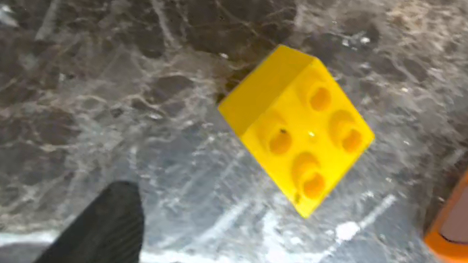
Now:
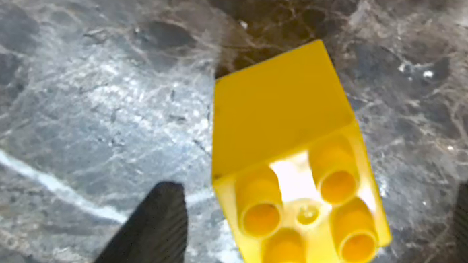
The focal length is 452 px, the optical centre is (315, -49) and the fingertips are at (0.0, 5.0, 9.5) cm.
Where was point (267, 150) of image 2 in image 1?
[268, 101]
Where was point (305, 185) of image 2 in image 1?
[301, 112]
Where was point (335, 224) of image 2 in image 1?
[331, 130]
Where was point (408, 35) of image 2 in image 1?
[340, 17]
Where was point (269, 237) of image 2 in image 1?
[291, 157]
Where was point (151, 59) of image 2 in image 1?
[165, 109]
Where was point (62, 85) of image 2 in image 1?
[103, 159]
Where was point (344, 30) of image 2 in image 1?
[295, 31]
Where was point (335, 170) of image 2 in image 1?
[315, 88]
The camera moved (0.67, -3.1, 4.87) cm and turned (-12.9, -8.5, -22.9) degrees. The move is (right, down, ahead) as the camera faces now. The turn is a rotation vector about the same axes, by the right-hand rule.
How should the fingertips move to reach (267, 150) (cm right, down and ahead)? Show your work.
Same point in image 1: (268, 101)
Lens distortion: small
Corrected for the turn = (268, 101) rotated by (12.9, 8.5, 22.9) degrees = (302, -20)
Shift in y = -20 - 150 = -170 px
Pixels from centre = -20 - (-49) = 29 px
Depth = (focal length × move down - pixels from centre × move ahead) / shift = (452 × (-3.1) - 29 × 4.87) / (-170) = (-1401.2 - 141.23) / (-170) = -1542.43 / (-170) = 9.1 cm
Right of the camera ≈ -1.0 cm
Down from the camera ≈ 3.7 cm
Offset = (right, down, depth) - fingertips = (-1.0, 3.7, 9.1) - (0.0, 5.0, 9.5) = (-1.0, -1.3, -0.4) cm
Would closing now pinch that exact spot? maybe
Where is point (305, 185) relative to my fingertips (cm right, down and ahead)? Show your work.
Same point in image 1: (301, 112)
Lens distortion: small
Corrected for the turn = (301, 112) rotated by (12.9, 8.5, 22.9) degrees = (327, 2)
Shift in y = 2 - 185 = -183 px
Pixels from centre = 2 - (-49) = 51 px
Depth = (focal length × move down - pixels from centre × move ahead) / shift = (452 × (-3.1) - 51 × 4.87) / (-183) = (-1401.2 - 248.37) / (-183) = -1649.57 / (-183) = 9.0 cm
Right of the camera ≈ -0.2 cm
Down from the camera ≈ 4.4 cm
Offset = (right, down, depth) - fingertips = (-0.2, 4.4, 9.0) - (0.0, 5.0, 9.5) = (-0.2, -0.6, -0.5) cm
Would closing now pinch that exact spot? yes
